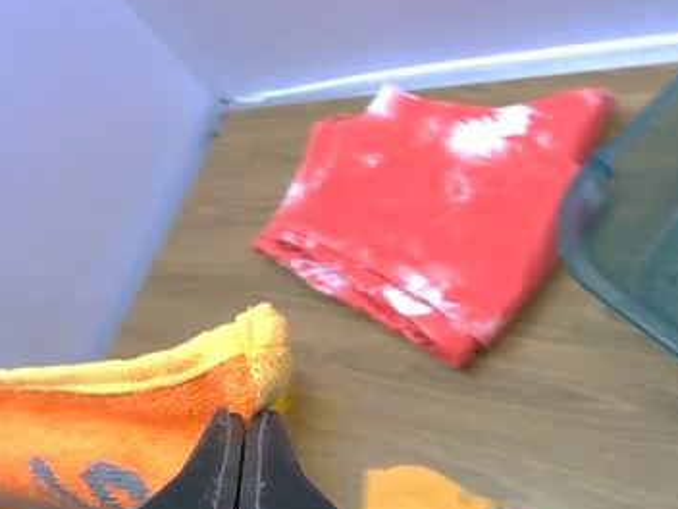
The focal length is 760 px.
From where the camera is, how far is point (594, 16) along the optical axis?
2.300ft

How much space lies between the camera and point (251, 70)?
0.97 meters

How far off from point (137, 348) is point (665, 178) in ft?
1.85

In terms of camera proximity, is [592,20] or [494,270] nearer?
[494,270]

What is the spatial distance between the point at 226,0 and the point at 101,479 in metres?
0.79

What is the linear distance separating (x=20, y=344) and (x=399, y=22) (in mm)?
547

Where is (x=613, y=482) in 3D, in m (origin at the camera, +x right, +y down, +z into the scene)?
(0.181, 0.152, 0.502)

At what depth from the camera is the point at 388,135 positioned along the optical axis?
74.6 centimetres

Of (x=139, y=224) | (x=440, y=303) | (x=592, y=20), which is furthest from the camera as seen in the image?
(x=139, y=224)

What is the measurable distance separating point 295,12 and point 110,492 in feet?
2.47

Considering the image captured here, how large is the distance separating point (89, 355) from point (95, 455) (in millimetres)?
795

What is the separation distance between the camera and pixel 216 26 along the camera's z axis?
920 mm

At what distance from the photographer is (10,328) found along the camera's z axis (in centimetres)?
83.3

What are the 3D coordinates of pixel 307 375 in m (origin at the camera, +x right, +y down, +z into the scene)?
(-0.030, 0.112, 0.692)

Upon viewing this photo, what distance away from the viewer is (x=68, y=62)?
883 mm

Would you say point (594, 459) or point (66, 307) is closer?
point (594, 459)

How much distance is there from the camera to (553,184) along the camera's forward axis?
0.60m

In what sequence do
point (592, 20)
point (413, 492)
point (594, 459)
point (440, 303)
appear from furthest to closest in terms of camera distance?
point (592, 20) > point (440, 303) > point (413, 492) > point (594, 459)

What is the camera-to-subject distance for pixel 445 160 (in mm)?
696

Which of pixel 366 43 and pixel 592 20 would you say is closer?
pixel 592 20

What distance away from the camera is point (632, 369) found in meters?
0.54

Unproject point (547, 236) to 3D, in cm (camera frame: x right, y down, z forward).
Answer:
(15.8, -1.3, 59.3)

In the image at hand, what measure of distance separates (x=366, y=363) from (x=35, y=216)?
0.44 m
